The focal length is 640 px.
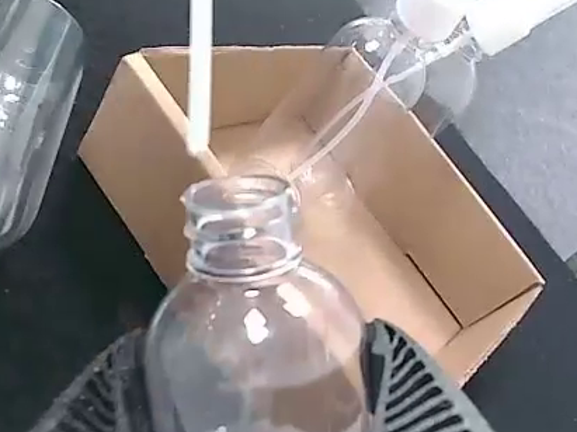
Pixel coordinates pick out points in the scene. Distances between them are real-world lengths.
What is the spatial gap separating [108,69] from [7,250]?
0.109 metres

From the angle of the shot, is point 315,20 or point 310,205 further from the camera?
point 315,20

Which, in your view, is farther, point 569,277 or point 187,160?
point 569,277

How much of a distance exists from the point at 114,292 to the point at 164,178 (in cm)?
4.3

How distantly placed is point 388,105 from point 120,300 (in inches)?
5.24

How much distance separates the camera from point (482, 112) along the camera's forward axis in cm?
49.3

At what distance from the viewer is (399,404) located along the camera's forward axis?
0.100 m

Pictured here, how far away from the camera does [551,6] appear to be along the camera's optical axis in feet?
0.802

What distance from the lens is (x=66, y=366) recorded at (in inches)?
7.66

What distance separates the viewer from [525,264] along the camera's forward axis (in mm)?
288

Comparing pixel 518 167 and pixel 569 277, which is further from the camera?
pixel 518 167

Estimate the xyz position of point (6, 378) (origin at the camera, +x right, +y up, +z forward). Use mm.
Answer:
(-82, -47, 183)

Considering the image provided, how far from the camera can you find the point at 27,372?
18.7 centimetres

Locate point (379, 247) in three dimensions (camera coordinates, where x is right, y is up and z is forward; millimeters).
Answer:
(45, -16, 316)

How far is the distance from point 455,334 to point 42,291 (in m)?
0.196

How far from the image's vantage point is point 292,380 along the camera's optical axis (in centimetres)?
10.5

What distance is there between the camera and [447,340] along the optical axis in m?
0.305
